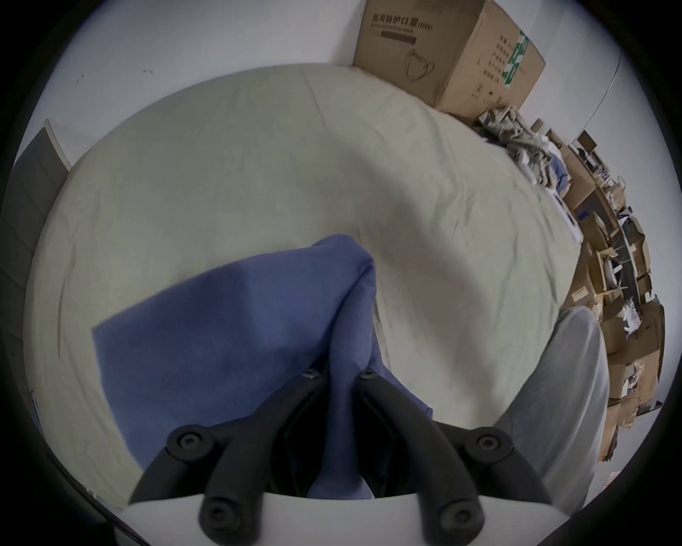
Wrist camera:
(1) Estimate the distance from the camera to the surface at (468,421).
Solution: 13.2cm
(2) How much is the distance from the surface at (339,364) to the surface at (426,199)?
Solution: 22.3cm
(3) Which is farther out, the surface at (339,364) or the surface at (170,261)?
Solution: the surface at (170,261)
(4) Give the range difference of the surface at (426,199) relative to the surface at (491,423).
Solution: 10.0cm
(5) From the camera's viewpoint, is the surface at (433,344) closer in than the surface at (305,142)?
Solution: yep
